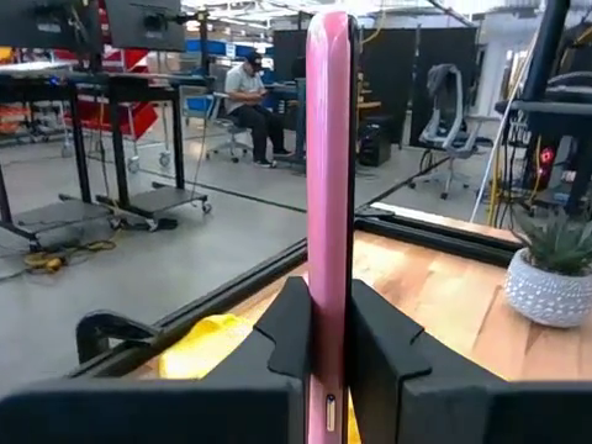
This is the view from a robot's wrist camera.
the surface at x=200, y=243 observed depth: 2.6 m
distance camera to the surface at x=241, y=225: 2.9 m
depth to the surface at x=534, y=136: 1.0 m
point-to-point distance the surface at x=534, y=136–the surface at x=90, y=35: 2.5 m
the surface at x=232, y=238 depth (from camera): 2.7 m
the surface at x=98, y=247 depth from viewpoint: 2.5 m
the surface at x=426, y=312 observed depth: 0.5 m
